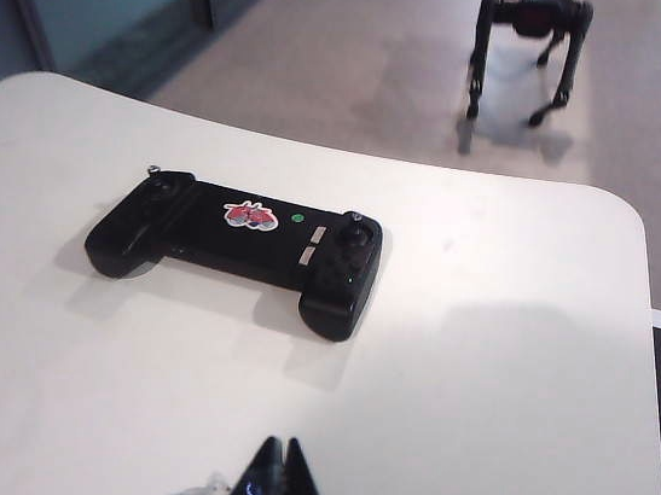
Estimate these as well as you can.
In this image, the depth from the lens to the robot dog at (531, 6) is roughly 158 cm.
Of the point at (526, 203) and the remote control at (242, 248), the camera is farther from the point at (526, 203).
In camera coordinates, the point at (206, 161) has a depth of 55 cm.
